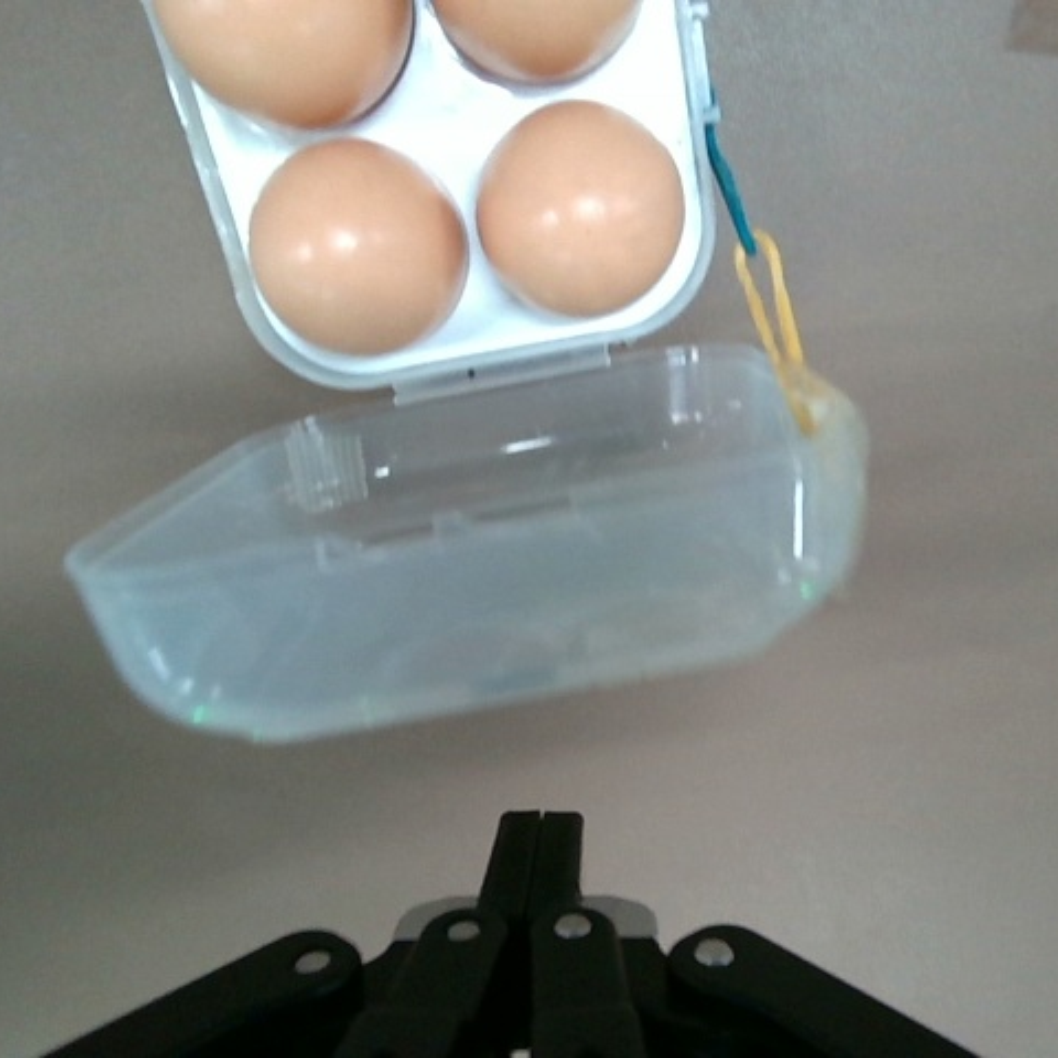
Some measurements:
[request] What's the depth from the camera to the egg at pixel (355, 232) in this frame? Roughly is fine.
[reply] 16 cm.
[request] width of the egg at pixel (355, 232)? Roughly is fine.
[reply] 4 cm.
